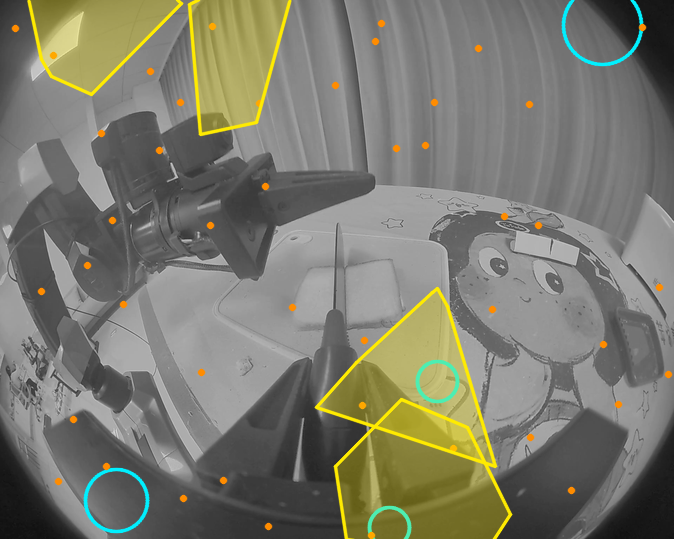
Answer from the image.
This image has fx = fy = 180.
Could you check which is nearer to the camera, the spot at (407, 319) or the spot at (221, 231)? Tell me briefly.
The spot at (221, 231), it seems.
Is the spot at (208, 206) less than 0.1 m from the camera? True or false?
True
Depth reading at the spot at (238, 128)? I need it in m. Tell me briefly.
1.182 m or so.
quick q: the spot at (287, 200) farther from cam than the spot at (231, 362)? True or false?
False
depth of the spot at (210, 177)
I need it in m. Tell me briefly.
Approximately 0.089 m.
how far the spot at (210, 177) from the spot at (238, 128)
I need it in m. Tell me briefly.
Just about 1.750 m.
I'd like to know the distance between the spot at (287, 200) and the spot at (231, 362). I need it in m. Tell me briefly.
Approximately 0.152 m.
